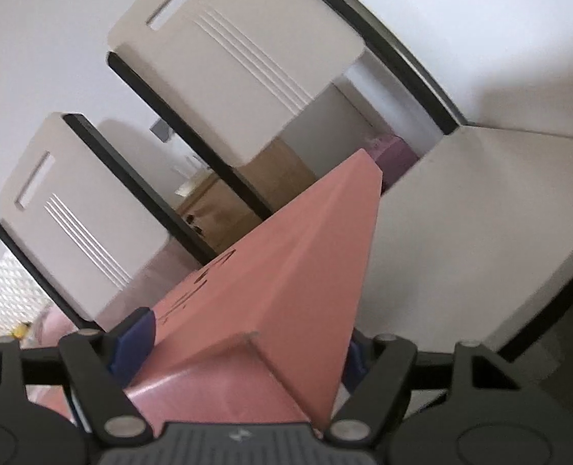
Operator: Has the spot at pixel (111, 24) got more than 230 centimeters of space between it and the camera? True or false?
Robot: False.
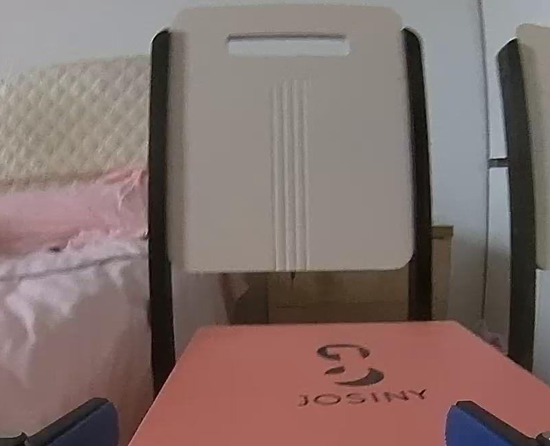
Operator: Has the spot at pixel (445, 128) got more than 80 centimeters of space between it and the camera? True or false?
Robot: True.
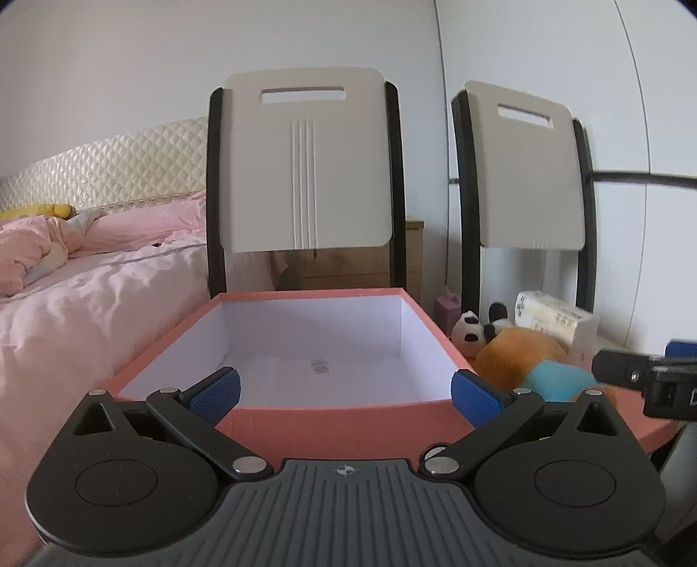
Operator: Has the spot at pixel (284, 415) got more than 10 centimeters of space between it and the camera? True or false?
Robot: True.
